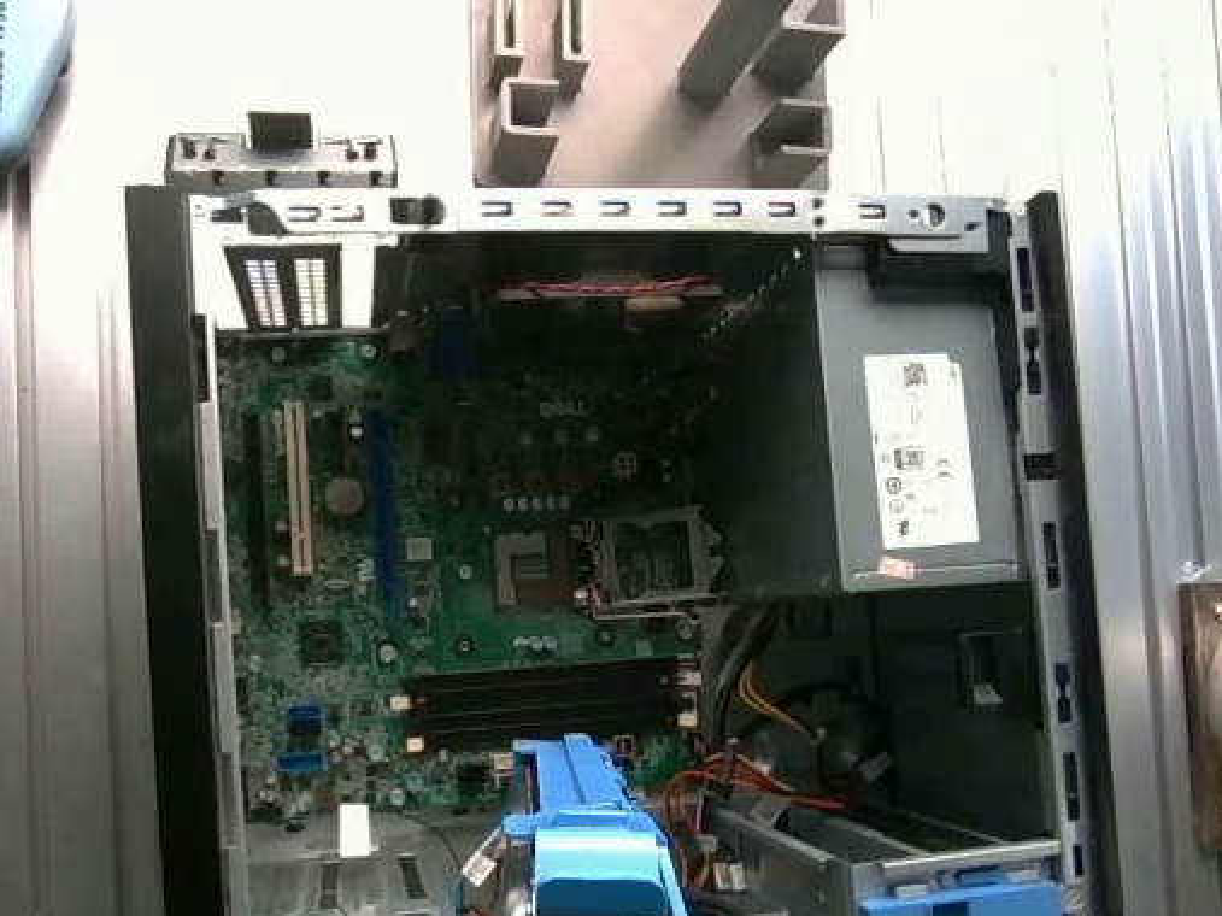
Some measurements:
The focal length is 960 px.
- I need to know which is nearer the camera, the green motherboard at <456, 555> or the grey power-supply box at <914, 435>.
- the grey power-supply box
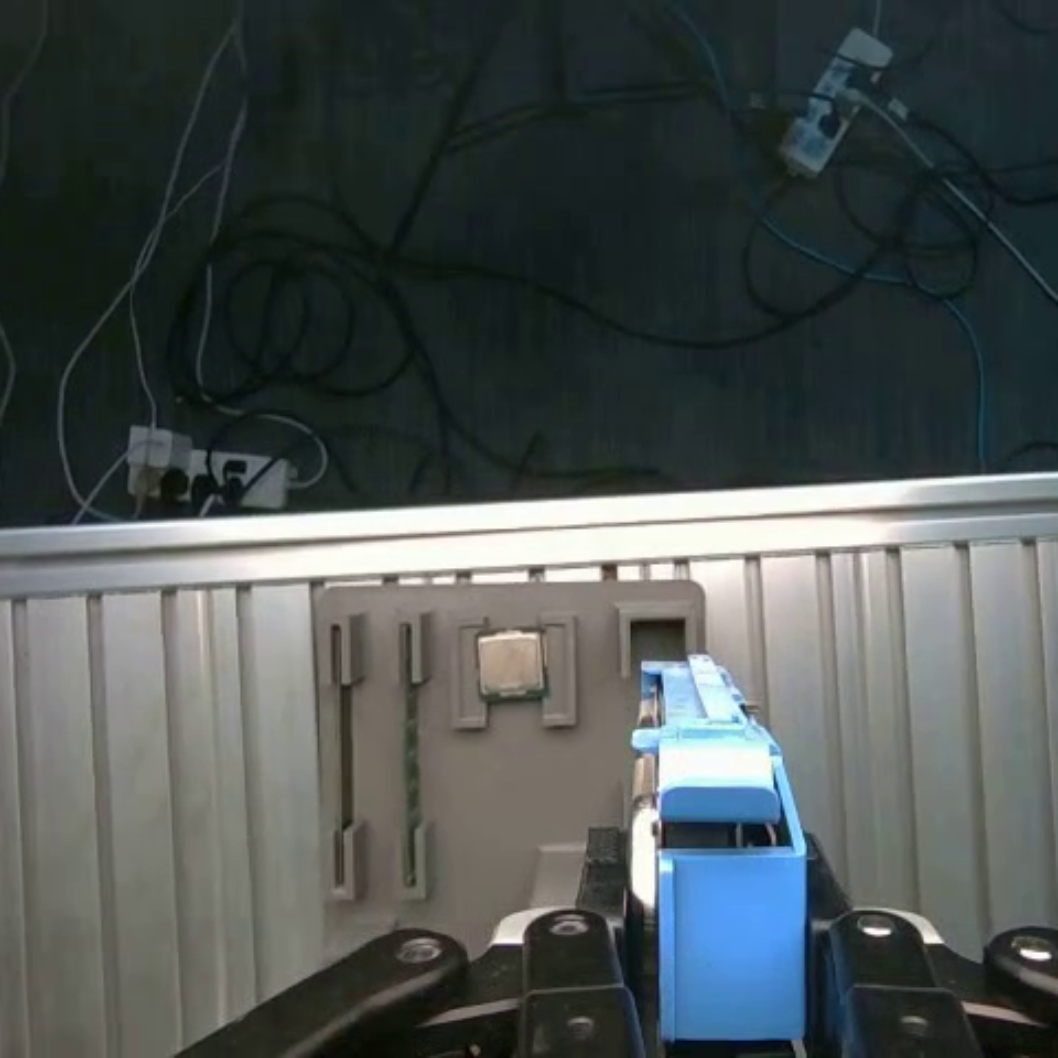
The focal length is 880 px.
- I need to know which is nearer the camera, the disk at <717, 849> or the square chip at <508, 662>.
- the disk
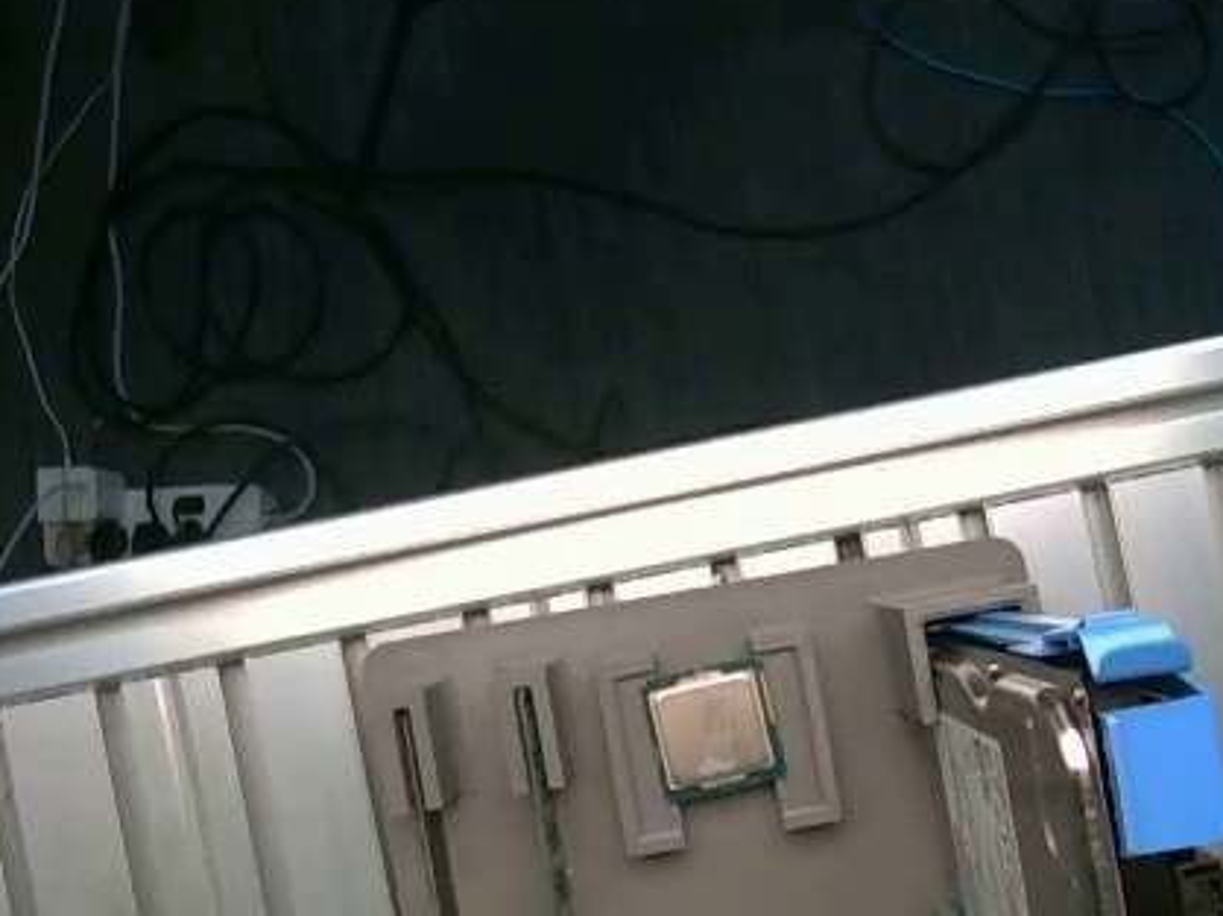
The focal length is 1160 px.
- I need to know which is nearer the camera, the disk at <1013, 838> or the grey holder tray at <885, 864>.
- the disk
